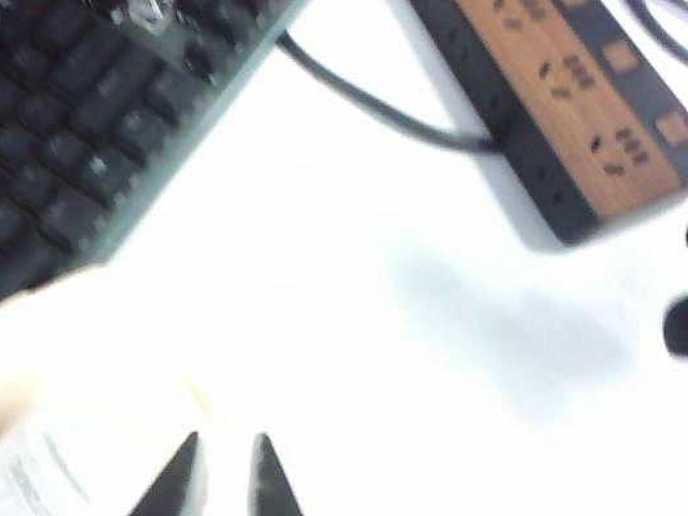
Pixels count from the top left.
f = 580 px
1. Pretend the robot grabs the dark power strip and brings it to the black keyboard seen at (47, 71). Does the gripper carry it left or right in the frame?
Left.
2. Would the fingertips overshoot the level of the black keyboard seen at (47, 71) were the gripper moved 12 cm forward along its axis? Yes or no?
No.
